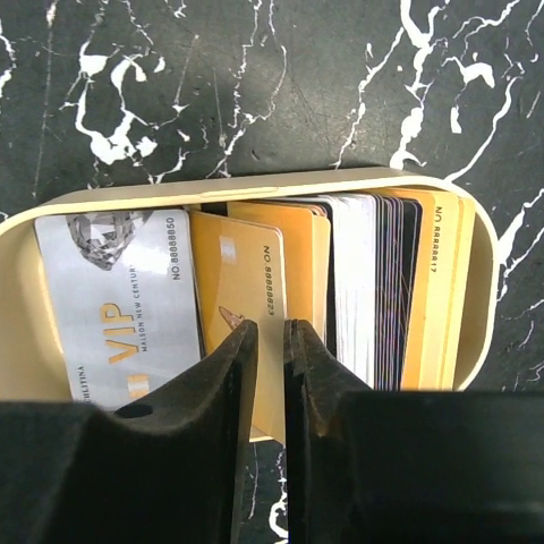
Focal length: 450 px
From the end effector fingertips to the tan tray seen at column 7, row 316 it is 10 cm.
